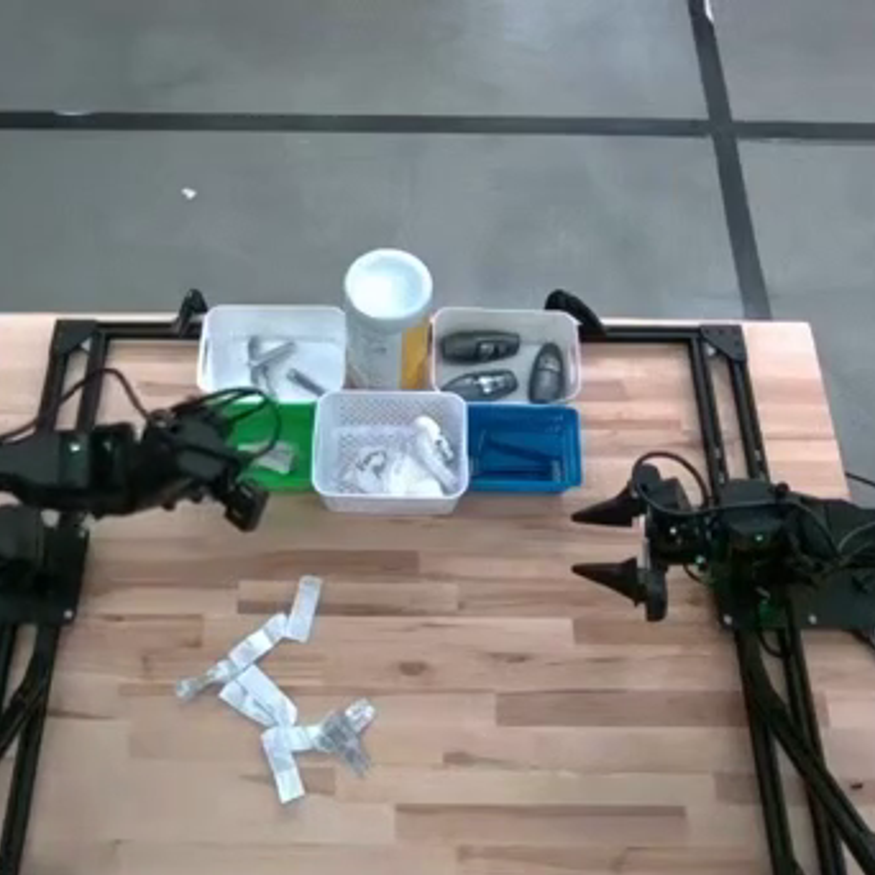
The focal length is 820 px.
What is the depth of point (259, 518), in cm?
89.4
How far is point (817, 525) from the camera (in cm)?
85.6
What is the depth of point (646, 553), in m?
0.907
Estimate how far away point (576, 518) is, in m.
0.969
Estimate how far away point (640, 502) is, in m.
0.950
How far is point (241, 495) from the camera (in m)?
0.879
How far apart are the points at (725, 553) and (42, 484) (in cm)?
70.0
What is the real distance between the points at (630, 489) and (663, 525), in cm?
11.0
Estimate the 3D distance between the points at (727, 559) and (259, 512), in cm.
51.1
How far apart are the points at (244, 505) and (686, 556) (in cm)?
48.6
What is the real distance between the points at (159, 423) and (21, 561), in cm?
21.4
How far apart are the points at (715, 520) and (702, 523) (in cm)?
1.4
